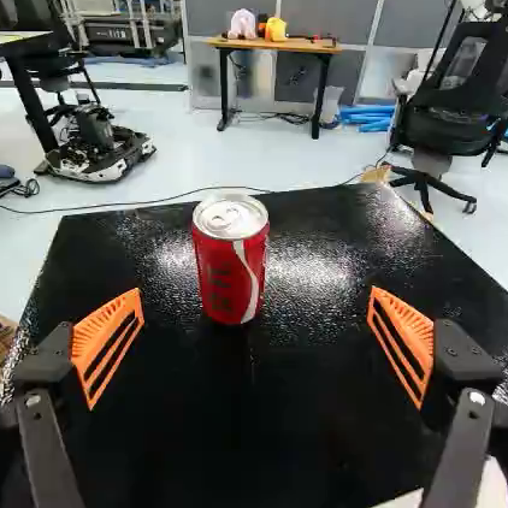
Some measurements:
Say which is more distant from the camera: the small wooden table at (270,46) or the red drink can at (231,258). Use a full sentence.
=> Looking at the small wooden table at (270,46) and the red drink can at (231,258), the one further back is the small wooden table.
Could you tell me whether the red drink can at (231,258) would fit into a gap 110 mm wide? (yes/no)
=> yes
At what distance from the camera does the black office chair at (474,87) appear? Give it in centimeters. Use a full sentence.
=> Looking through the camera, the black office chair at (474,87) is about 132.9 cm away.
